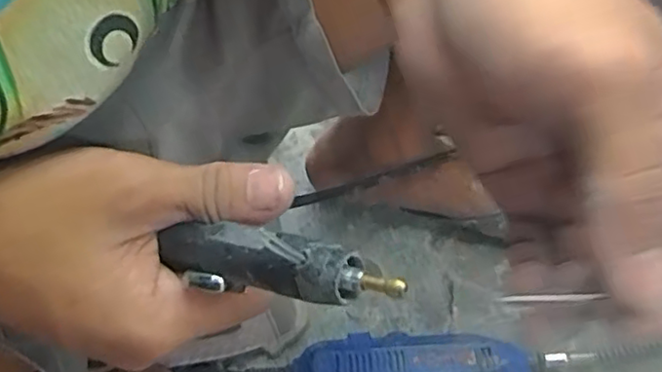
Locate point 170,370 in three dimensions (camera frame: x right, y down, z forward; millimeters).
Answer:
(-130, 150, 526)

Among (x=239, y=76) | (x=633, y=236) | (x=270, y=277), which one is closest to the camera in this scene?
(x=633, y=236)

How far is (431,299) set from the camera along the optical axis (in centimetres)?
58.0

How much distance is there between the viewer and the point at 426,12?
0.656 ft

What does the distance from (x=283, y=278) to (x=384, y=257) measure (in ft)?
1.359

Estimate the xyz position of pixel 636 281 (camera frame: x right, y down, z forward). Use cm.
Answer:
(7.8, 2.5, 15.6)

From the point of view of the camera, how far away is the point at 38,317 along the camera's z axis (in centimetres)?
21.6

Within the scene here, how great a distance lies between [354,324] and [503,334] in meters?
0.133

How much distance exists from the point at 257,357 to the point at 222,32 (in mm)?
318

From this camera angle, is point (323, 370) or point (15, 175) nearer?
point (15, 175)

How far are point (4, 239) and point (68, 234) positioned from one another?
20 millimetres

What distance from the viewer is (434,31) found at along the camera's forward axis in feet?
0.648

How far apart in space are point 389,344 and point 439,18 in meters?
0.372

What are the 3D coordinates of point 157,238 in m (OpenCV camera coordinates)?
(-0.062, 0.019, 0.232)

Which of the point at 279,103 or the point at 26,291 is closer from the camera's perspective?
the point at 26,291

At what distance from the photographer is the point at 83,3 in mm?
203

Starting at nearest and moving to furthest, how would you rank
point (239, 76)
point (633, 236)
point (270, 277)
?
1. point (633, 236)
2. point (270, 277)
3. point (239, 76)

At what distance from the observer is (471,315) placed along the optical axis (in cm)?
55.7

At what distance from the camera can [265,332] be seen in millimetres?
536

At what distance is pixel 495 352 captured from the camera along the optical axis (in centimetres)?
51.0

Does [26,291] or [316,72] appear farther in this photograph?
[316,72]

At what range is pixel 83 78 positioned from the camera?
210mm

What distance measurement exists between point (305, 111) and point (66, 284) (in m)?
0.239
